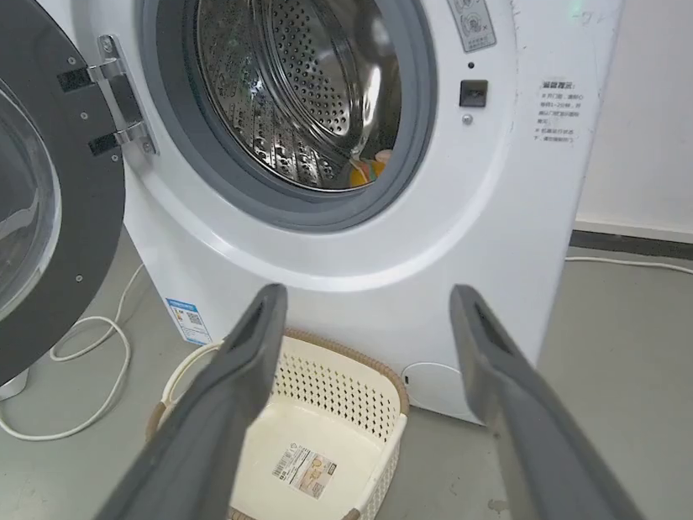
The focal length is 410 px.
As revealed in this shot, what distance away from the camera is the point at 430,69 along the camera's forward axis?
1.180 feet

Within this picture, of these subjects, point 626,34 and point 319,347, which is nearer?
point 319,347

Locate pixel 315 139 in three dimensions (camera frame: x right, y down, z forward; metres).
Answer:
(-0.064, -0.245, 0.852)

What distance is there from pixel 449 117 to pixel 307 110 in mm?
518

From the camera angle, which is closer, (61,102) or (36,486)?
(61,102)

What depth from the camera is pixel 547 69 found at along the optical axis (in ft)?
1.001

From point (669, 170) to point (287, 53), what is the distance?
30.10 inches

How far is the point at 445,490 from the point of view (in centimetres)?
55.0

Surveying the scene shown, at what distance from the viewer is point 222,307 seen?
67.5cm

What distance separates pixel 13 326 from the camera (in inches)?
17.91

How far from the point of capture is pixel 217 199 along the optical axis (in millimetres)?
561

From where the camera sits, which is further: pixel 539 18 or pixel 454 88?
pixel 454 88

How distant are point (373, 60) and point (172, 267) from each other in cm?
50.2

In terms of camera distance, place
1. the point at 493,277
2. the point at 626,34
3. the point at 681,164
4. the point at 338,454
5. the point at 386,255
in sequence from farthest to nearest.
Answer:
the point at 681,164, the point at 626,34, the point at 338,454, the point at 386,255, the point at 493,277

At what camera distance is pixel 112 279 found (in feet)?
3.486

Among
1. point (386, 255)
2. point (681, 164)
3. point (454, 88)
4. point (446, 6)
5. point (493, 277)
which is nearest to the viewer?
point (446, 6)

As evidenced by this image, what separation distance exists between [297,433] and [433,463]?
21.1 centimetres

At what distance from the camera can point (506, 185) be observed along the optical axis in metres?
0.367

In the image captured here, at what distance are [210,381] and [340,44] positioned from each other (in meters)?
0.790

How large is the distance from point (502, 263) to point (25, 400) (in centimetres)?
88.6

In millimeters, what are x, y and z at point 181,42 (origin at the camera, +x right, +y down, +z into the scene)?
(-193, -254, 489)

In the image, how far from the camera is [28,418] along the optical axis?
0.732m

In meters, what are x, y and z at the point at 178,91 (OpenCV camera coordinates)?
(-0.204, -0.204, 0.507)
